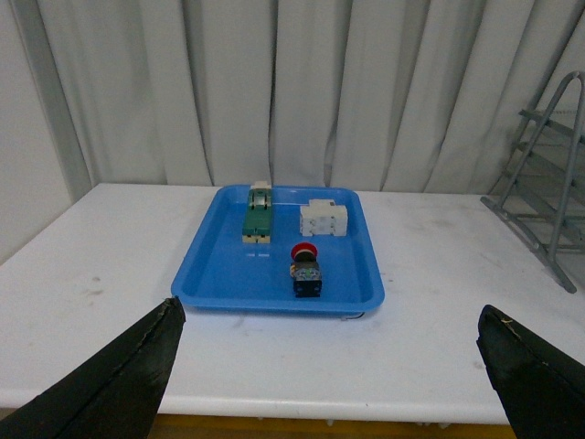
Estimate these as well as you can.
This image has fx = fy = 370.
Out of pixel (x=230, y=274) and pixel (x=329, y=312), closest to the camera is pixel (x=329, y=312).
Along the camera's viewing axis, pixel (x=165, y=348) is 0.089 meters out.
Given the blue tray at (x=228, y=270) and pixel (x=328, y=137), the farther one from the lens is pixel (x=328, y=137).
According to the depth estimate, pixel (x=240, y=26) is 0.578 meters from the camera.
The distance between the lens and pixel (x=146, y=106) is 0.661 meters.
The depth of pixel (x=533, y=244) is 0.587 meters.
